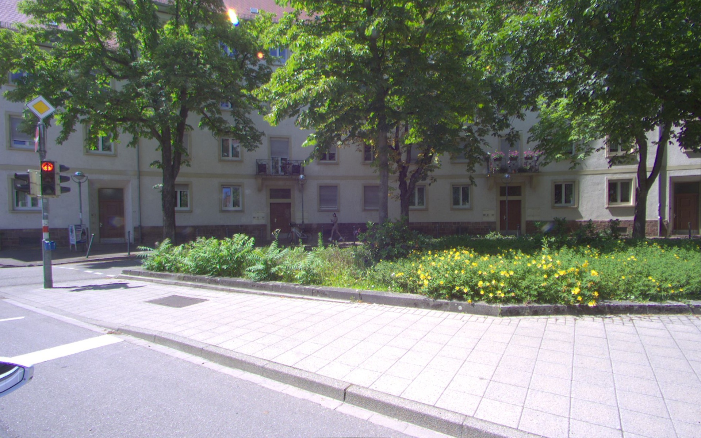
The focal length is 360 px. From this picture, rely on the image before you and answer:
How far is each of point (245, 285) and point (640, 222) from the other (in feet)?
67.7

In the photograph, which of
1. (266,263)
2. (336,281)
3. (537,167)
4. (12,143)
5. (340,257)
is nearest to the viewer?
(336,281)

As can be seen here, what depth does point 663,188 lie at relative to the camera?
2109 centimetres

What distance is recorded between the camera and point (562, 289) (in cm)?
483

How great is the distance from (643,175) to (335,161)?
1698cm

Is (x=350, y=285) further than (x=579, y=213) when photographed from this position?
No

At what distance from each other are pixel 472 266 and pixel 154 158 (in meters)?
20.8

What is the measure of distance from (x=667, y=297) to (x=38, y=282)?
530 inches

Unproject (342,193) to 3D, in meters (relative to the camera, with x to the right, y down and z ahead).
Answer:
(-0.58, -2.08, 24.09)

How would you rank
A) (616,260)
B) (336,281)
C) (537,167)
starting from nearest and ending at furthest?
1. (616,260)
2. (336,281)
3. (537,167)

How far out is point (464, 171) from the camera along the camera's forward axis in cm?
2408

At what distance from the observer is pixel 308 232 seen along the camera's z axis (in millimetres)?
20734

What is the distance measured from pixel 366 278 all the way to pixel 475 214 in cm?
1889

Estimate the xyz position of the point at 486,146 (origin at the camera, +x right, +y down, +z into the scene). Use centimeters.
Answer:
(738, -414, 1952)

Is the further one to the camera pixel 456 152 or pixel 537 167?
pixel 537 167

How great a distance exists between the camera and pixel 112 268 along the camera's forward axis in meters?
12.0

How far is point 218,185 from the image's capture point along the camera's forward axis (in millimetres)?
22222

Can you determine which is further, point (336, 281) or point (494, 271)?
point (336, 281)

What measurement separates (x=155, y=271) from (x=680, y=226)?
90.2 ft

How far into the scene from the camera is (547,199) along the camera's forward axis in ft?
75.9

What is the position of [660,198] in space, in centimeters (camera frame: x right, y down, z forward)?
(1817, -152, 2106)

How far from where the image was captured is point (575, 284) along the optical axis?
4.82 meters

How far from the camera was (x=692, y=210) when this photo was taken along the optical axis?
21.1 metres
